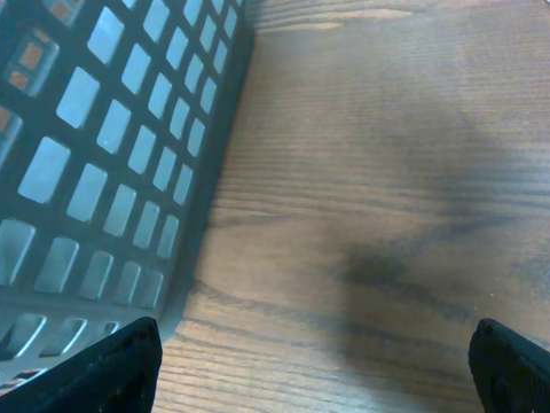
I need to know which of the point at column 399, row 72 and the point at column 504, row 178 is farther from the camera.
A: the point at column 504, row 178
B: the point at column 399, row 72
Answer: B
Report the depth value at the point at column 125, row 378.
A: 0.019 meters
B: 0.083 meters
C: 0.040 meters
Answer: B
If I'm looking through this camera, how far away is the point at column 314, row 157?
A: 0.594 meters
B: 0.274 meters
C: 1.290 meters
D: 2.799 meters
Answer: B
